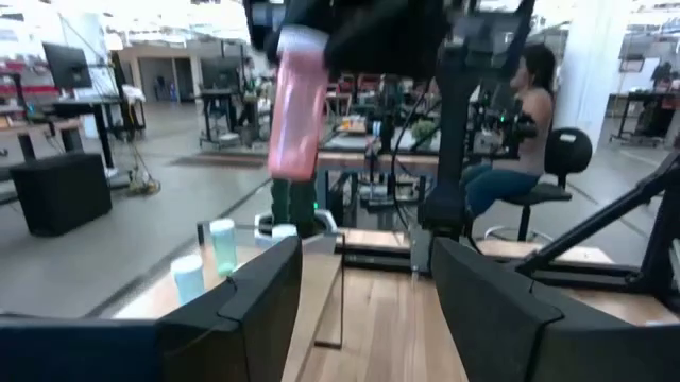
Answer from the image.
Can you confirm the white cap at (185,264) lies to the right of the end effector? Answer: nope
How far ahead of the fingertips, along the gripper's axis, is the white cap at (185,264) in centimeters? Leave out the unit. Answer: 16.7
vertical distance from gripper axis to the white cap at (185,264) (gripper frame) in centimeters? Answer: down 10.7
